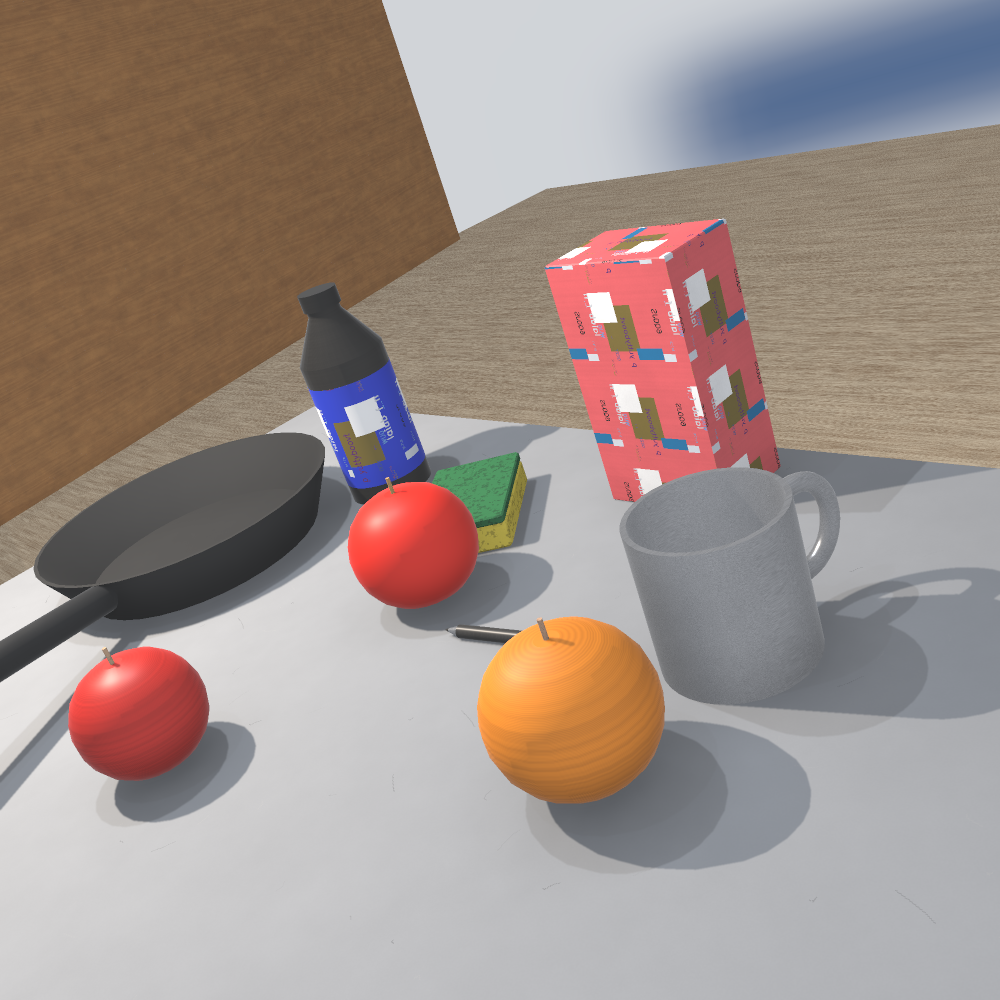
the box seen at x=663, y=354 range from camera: 0.62 m.
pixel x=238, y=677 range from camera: 0.66 m.
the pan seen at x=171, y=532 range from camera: 0.91 m.
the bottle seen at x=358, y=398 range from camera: 0.80 m.
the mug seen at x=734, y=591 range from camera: 0.46 m.
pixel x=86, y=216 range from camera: 4.25 m.
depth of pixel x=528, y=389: 3.49 m.
